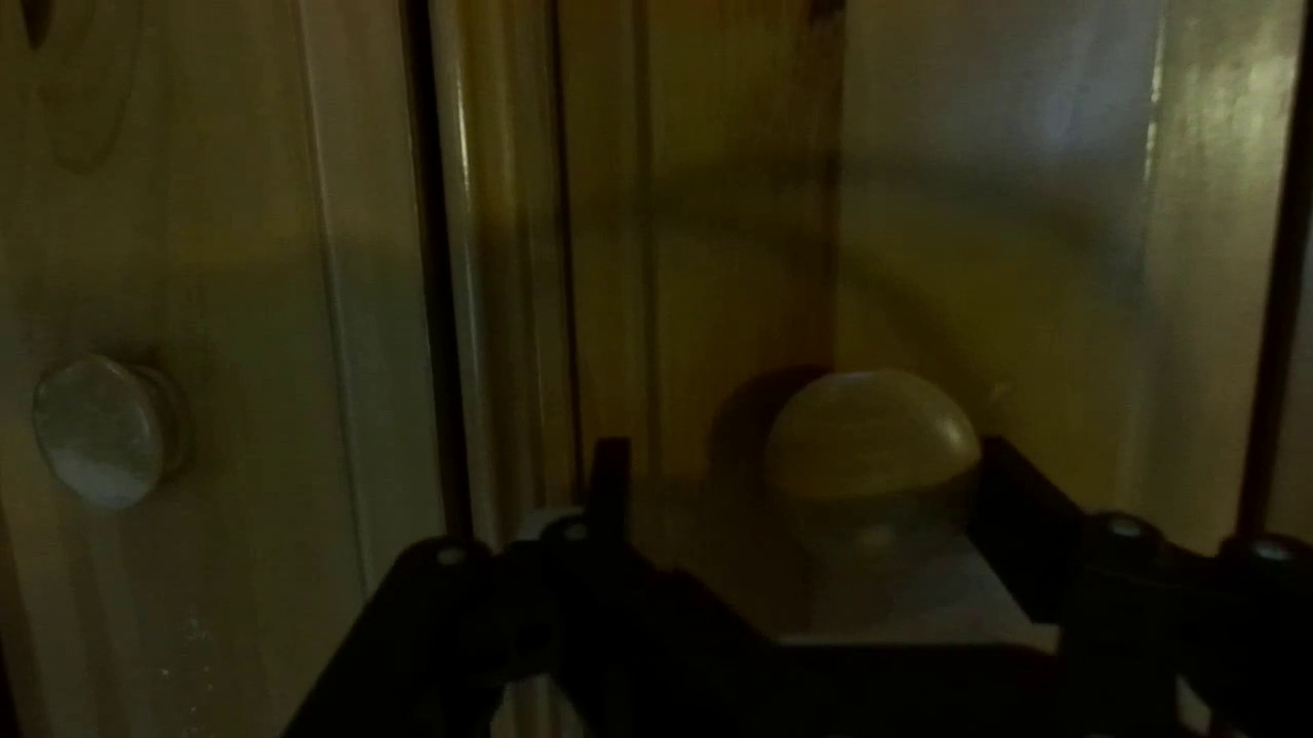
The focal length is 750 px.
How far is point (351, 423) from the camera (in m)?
0.204
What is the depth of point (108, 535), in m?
0.235
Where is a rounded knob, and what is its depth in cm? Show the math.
Position in the image: (107, 403)
Edges: (78, 358), (146, 495)
Size in pixels = √((146 - 78)² + (495 - 358)²) = 153 px
Physical size ≈ 4.2 cm
Distance from the camera = focal length × physical size / size in pixels = 750 × 4.2 / 153 = 20.6 cm
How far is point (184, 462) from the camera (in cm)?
22.0
